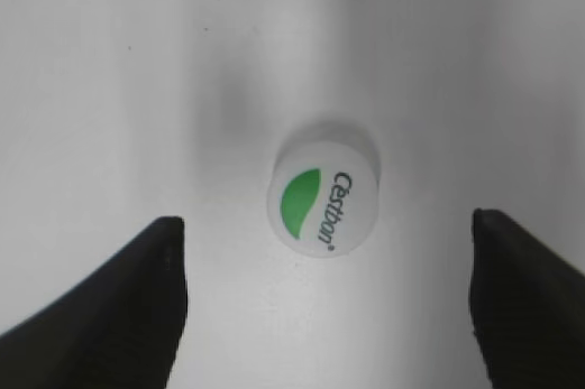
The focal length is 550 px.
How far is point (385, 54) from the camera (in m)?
0.149
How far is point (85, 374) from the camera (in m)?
0.075
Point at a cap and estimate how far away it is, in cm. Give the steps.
Location: (321, 198)
Edge pixels: (321, 257), (325, 129)
Span in the image = sqrt((325 - 321)^2 + (257 - 129)^2) = 128 px
Physical span: about 3.6 cm
Distance from the camera = focal length * physical span / span in the image = 550 * 3.6 / 128 = 15.5 cm
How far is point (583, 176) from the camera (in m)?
0.157
